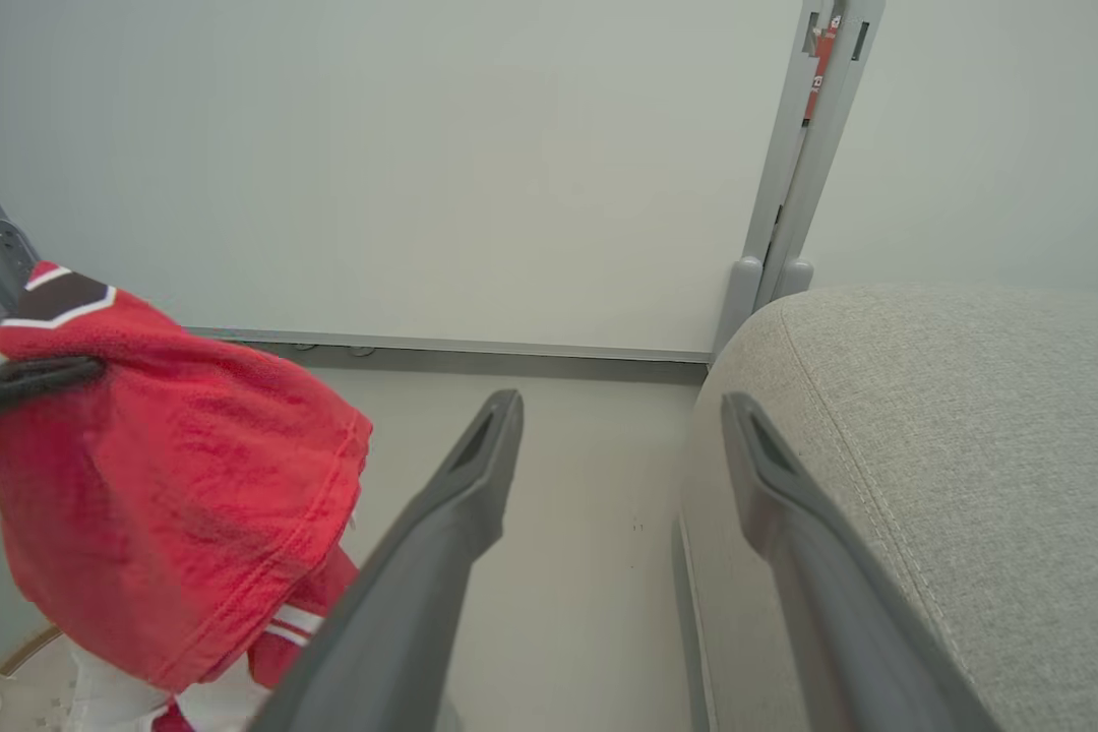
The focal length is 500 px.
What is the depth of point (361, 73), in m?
0.518
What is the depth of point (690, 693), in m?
0.460
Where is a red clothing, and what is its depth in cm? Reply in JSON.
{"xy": [177, 471], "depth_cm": 20.3}
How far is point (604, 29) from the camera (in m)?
0.499
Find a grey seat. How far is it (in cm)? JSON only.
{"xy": [1017, 425], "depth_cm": 24.9}
